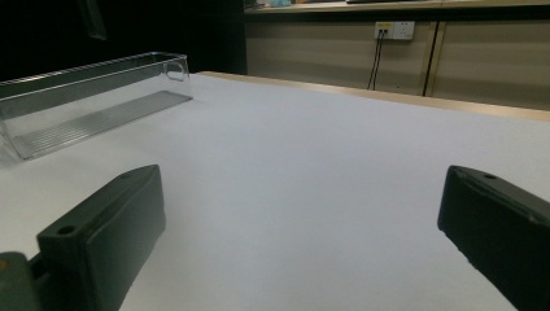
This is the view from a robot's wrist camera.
Prompt: i need the depth for pixel (x=515, y=25)
[mm]
Response: Depth: 1129 mm.

Prompt: Is the gap between the camera and pixel (x=453, y=153) smaller than 520 mm? True or false?
Response: true

Prompt: How far from the camera would you say pixel (x=151, y=228) is (mm)?
Response: Roughly 82 mm.

Prompt: So how far is pixel (x=151, y=228) from pixel (x=453, y=153) (mm)?
Response: I'd say 300 mm.

